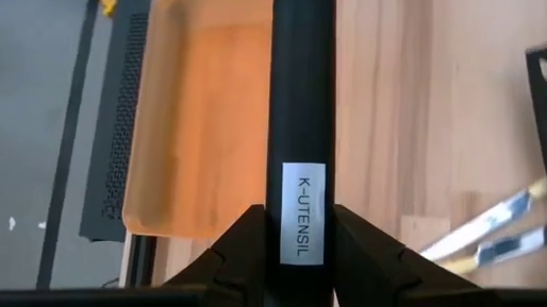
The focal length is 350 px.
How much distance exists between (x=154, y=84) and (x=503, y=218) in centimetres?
35.4

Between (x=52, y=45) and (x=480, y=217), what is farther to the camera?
(x=52, y=45)

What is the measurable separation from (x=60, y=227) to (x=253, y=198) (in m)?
1.418

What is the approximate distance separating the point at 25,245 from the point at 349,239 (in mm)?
1811

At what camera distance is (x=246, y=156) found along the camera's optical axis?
370mm

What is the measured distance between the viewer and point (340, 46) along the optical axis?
1.208ft

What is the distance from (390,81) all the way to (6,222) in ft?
5.921

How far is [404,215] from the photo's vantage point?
0.319 m

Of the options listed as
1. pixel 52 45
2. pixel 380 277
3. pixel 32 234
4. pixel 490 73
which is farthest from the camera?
pixel 52 45

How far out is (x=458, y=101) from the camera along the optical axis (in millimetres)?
327

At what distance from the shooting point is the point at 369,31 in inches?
14.29

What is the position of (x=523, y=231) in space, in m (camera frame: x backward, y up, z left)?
(-0.291, -0.066, -0.211)

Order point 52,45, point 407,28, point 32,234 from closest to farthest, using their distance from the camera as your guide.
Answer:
point 407,28
point 32,234
point 52,45

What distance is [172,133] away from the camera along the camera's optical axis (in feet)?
1.276

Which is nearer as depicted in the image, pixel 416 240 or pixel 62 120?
pixel 416 240

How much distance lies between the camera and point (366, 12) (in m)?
0.368

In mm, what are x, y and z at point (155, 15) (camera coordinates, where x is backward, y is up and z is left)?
(-364, 146, 124)

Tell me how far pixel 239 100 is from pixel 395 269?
33.6 centimetres

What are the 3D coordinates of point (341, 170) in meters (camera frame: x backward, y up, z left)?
(-0.342, -0.017, -0.066)

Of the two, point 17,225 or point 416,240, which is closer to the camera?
point 416,240

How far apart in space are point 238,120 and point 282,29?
0.280 m

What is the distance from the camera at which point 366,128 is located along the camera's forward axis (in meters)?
0.344

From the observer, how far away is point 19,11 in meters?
1.765
